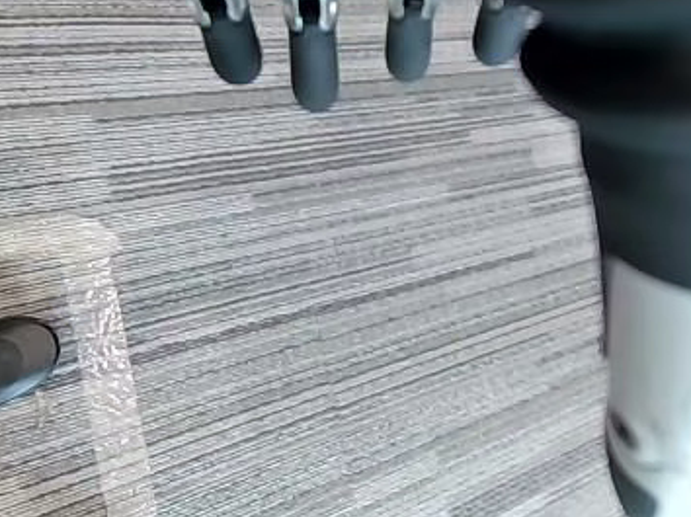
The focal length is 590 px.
**Question:** From this vantage point, how far off is the spot at pixel x=471, y=100?
**Answer:** That's 75.2 centimeters.

**Question:** which of the spot at pixel x=410, y=498 and the spot at pixel x=20, y=365 does the camera see from farther away
**Answer:** the spot at pixel x=410, y=498

**Question:** nearer the camera? the spot at pixel x=631, y=387 or the spot at pixel x=362, y=373
**Answer:** That's the spot at pixel x=631, y=387.

**Question:** The spot at pixel x=529, y=324 is how far from the camera?
**Answer:** It's about 76.7 centimeters away.

**Question:** need distance the spot at pixel x=631, y=387 to the spot at pixel x=471, y=100
**Answer:** 71.6 centimeters or so.

**Question:** So how far away from us is the spot at pixel x=479, y=416 in this picture?
**Answer:** 72.4 centimeters, roughly.

